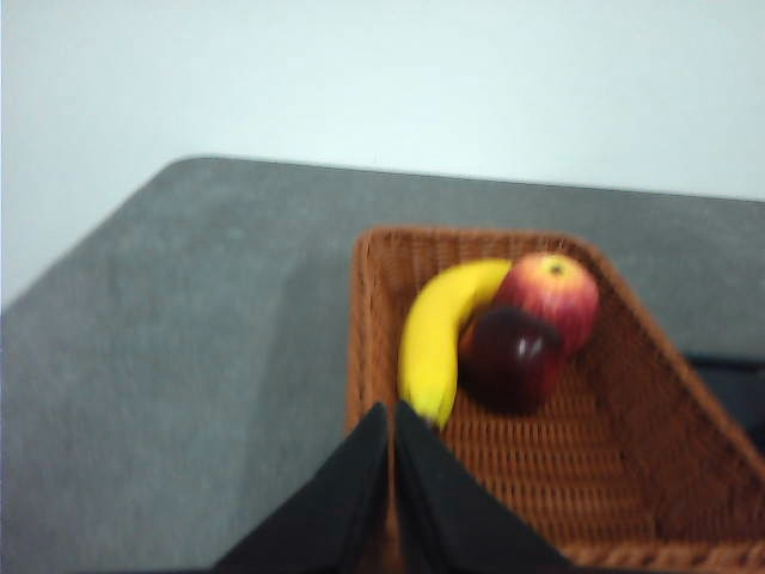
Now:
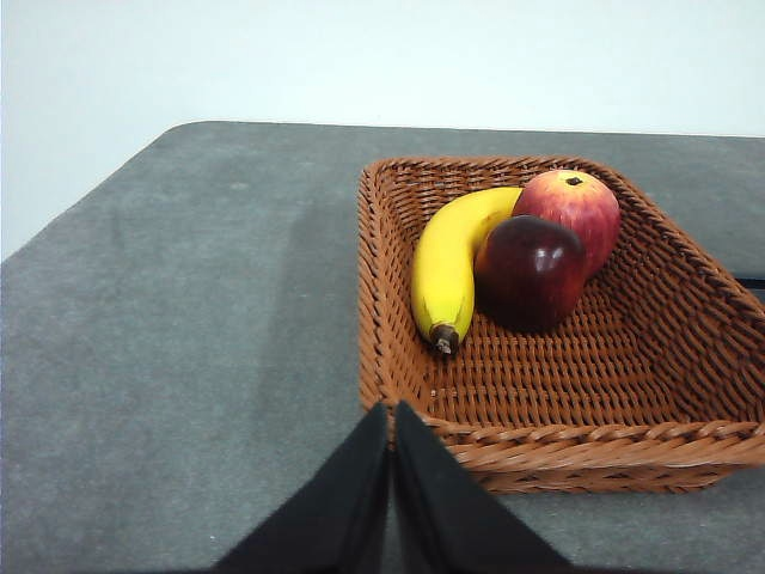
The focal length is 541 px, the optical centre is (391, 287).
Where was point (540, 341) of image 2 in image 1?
[519, 424]
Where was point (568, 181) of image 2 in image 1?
[550, 270]
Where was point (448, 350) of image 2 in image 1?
hidden
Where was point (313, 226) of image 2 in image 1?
[306, 282]
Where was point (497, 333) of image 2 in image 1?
[478, 413]
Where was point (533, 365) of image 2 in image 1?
[510, 450]
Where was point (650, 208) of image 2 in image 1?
[627, 299]
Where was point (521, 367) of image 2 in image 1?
[499, 452]
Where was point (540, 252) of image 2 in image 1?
[521, 344]
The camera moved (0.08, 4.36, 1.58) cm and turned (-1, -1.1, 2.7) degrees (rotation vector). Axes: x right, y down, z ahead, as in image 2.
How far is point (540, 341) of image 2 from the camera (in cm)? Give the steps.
Same point in image 1: (519, 424)
Lens distortion: small
Without the rotation = (519, 424) rotated by (1, 1.1, -2.7) degrees = (536, 408)
Parallax in y = 408 - 341 = 67 px
Pixels from centre = 408 - 287 = 121 px
Depth = (focal length · move down - pixels from centre · move ahead) / parallax = (541 · 4.36 - 121 · 1.58) / 67 = (2358.76 - 191.18) / 67 = 2167.58 / 67 = 32.4 cm
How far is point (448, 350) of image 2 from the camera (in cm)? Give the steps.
Same point in image 1: hidden, so can't triangulate
Estimated depth ≈ 27.7 cm
